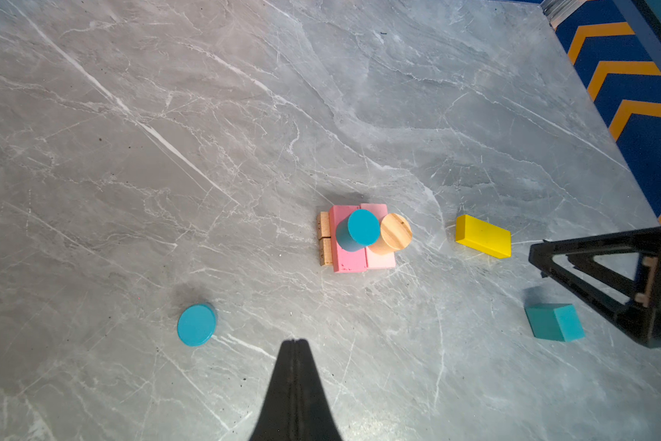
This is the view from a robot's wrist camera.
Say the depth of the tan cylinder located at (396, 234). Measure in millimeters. Somewhere near 221 mm.
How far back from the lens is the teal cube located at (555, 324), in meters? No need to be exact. Its depth is about 0.26 m.
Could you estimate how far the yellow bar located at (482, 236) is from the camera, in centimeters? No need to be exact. 29 cm from the camera.
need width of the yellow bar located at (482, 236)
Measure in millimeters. I'd say 34 mm.
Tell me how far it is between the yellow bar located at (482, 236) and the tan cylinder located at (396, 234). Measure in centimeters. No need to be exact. ~15 cm
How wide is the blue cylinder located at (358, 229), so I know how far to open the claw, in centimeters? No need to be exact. Somewhere near 4 cm.
